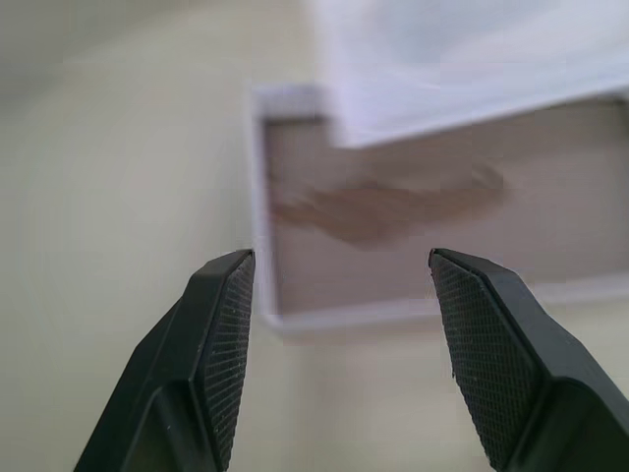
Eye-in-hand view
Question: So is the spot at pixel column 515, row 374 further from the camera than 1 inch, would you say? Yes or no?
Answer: yes

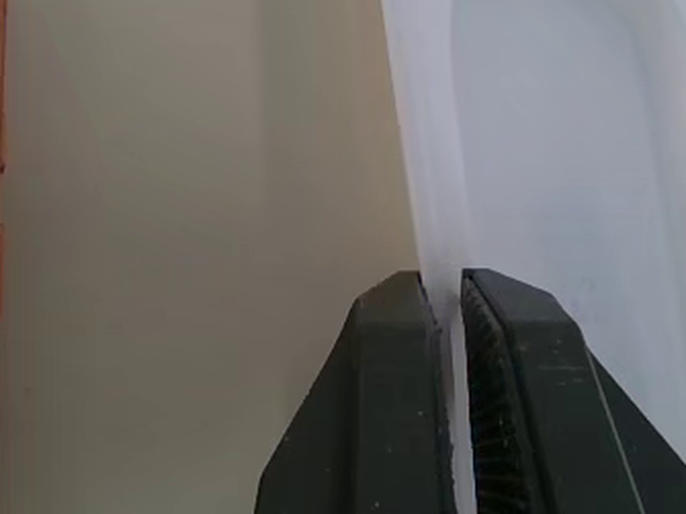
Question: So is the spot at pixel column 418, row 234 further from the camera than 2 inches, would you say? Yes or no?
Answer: yes

